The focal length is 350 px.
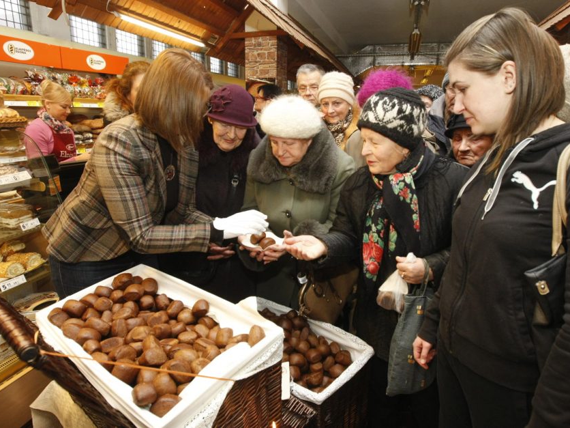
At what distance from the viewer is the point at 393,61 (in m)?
12.9

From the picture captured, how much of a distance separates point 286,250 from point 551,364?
1.18m

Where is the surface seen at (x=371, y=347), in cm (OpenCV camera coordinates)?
(40, 62, 165)

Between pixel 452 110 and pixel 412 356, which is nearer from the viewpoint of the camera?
pixel 452 110

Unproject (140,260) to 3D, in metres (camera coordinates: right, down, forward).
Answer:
(-0.74, 0.24, 1.83)

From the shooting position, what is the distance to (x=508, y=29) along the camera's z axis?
0.92 m

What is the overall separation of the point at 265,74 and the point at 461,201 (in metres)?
5.33

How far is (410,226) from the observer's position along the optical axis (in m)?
1.43

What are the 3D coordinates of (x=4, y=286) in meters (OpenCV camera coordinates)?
(-1.50, 0.39, 1.92)

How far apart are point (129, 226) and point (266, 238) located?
26.5 inches

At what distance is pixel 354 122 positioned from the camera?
105 inches

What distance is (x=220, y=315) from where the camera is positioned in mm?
1221

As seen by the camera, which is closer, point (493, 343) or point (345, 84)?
point (493, 343)

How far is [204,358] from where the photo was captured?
3.18ft

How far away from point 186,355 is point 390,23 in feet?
34.4

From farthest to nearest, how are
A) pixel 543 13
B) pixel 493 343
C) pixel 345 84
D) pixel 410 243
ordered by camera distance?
pixel 543 13, pixel 345 84, pixel 410 243, pixel 493 343

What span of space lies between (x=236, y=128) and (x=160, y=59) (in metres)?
0.54

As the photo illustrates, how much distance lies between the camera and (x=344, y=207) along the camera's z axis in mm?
1703

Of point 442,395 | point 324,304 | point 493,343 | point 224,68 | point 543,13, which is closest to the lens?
point 493,343

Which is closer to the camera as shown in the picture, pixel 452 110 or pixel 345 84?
pixel 452 110

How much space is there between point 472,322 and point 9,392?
2.14 metres

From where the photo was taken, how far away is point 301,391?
4.73 feet

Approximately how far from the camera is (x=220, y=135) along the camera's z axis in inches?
76.9
